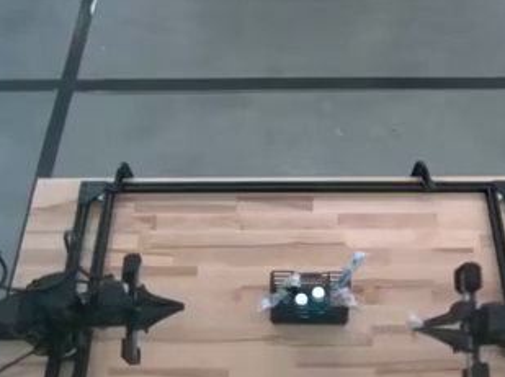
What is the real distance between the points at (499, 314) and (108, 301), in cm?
57.2
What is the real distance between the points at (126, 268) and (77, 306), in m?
0.104
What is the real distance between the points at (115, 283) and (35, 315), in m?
0.140
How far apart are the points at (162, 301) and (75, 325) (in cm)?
14.5
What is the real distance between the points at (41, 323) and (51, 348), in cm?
11.3
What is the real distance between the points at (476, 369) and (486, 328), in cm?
6.1
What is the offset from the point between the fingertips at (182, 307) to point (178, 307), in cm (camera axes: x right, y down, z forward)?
-0.4, -0.1, -0.7
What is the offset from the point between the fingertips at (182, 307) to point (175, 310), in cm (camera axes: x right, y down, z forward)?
-0.9, 0.5, -1.0
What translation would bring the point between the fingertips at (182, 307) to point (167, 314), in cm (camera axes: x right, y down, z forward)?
-2.3, 1.0, -1.1
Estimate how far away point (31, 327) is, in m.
0.826
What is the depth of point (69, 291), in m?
0.788
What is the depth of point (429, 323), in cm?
76.8
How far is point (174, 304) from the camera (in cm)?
89.0
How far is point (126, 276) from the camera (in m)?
0.894
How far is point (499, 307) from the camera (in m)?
0.704
